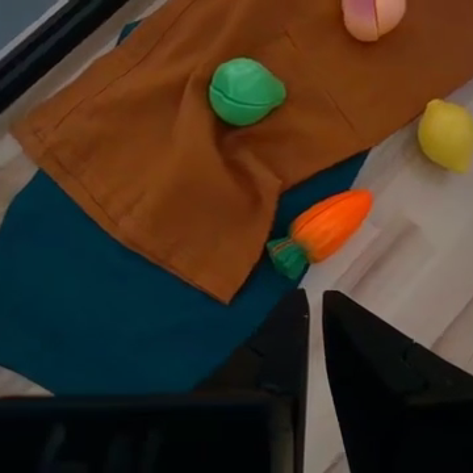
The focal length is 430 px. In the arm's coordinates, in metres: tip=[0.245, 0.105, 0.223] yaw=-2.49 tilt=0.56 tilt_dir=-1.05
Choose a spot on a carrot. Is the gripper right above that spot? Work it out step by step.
Carrot: at (322, 230)
Where the gripper would land: (268, 325)
Error right in the picture: about 0.037 m
Error up in the picture: about 0.067 m
Picture right, in the arm's axes = (cos(yaw), sin(yaw)) = (cos(-2.49), sin(-2.49)) = (-0.795, -0.606)
Picture up, in the arm's axes = (-sin(yaw), cos(yaw)) = (0.606, -0.795)
Move = error right * picture right + error up * picture up = 0.037 * (-0.795, -0.606) + 0.067 * (0.606, -0.795) = (0.011, -0.076) m
Goal = tip + move = (0.245, 0.105) + (0.011, -0.076) = (0.256, 0.029) m
Distance to move = sqrt(0.011^2 + (-0.076)^2) = 0.077 m
Lined up (within 0.02 m)? 0.077 >= 0.02, so no
